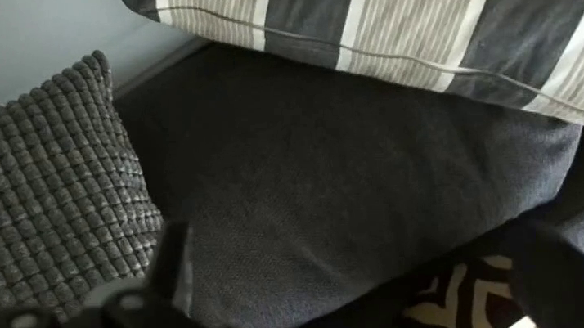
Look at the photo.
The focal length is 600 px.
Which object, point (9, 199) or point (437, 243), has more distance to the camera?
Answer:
Point (437, 243)
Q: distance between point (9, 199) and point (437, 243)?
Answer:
15.1 inches
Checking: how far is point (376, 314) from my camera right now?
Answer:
23.7 inches
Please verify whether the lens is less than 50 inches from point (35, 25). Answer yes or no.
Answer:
Yes
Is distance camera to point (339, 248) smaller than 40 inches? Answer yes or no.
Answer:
Yes
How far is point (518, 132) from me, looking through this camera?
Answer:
22.8 inches
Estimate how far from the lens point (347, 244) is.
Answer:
21.5 inches
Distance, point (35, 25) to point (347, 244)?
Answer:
14.8 inches
